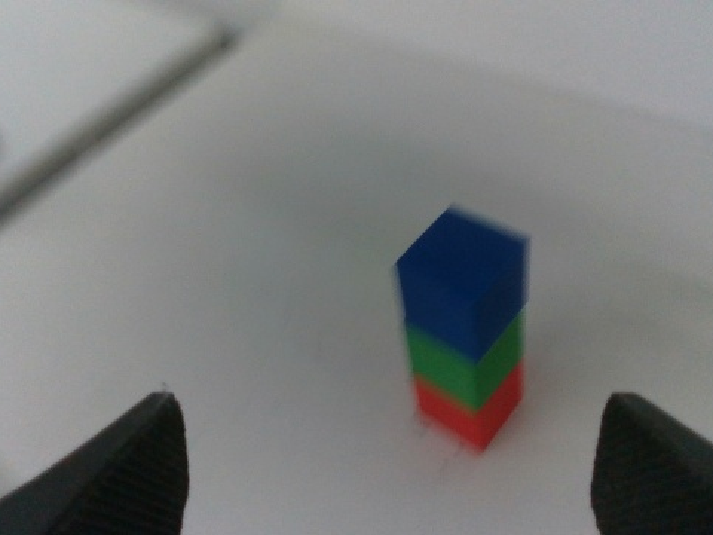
<question>What's the z-distance of the spot at pixel (389,342) from the camera, in cm? Answer in a sentence.</question>
<answer>The range from the camera to the spot at pixel (389,342) is 49.1 centimeters.</answer>
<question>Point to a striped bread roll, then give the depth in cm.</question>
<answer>I can't answer that: there isn't a striped bread roll in the photo.</answer>
<question>Tell me how far into the scene the blue cube sits, measured from the camera. [cm] Answer in a sentence.</question>
<answer>The distance from the camera to the blue cube is 33.1 centimeters.</answer>
